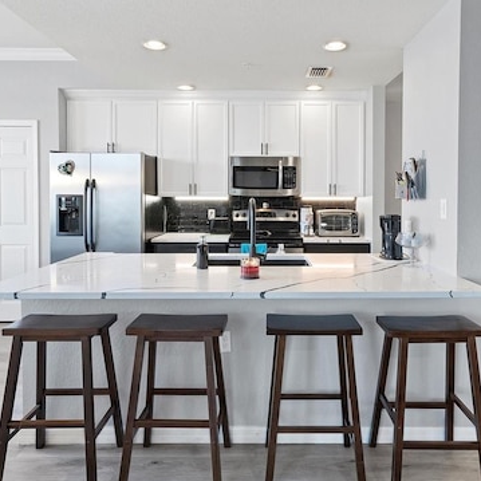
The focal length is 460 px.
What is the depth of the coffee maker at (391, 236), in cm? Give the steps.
Endpoints: (390, 214), (392, 259)
Actual size ≈ 29.8 cm
Size in the image = √((392 - 390)² + (259 - 214)²) = 45 px
Distance = focal length × actual size / size in the image = 460 × 29.8 / 45 = 304.6 cm
